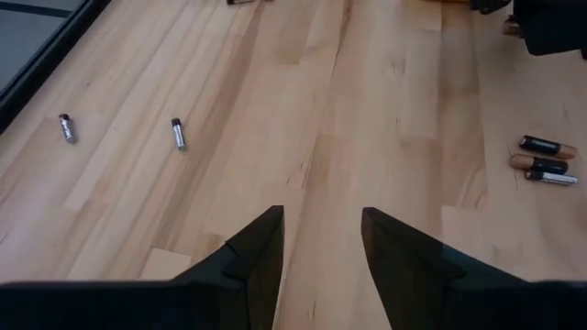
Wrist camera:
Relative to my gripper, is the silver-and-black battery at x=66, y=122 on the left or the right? The silver-and-black battery at x=66, y=122? left.
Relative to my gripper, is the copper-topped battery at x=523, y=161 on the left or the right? The copper-topped battery at x=523, y=161? right.
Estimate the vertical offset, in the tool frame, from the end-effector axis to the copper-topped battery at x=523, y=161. It's 0.044 m down in the gripper's frame.
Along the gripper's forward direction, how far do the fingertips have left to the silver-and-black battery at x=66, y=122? It's 0.262 m.
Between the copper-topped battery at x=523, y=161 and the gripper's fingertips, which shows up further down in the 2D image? In the 2D image, the gripper's fingertips appear further down.
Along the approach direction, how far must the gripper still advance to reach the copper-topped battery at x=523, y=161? 0.199 m or so.
